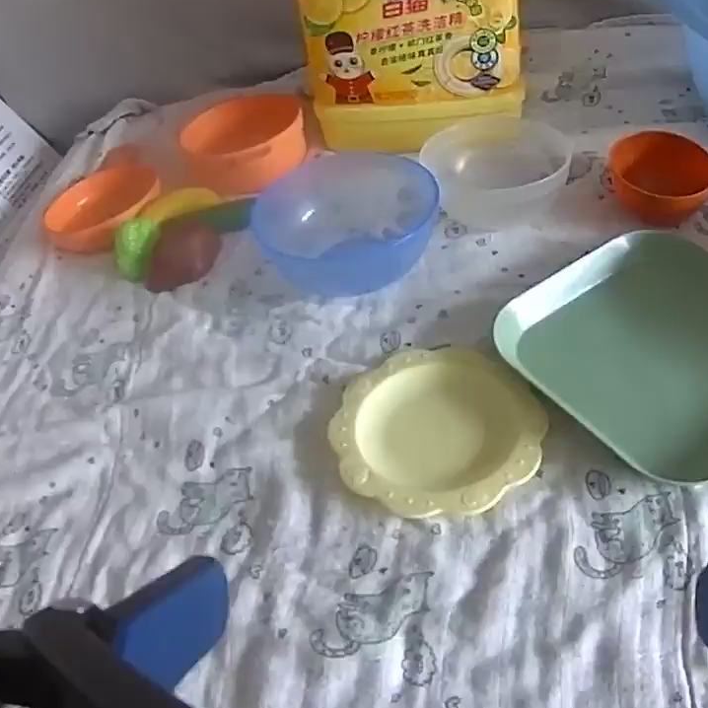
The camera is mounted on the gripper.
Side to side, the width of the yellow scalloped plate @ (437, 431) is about 3.9 inches.
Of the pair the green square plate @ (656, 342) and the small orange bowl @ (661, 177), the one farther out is the small orange bowl.
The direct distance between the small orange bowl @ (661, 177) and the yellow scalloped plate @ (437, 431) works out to 9.0 inches.
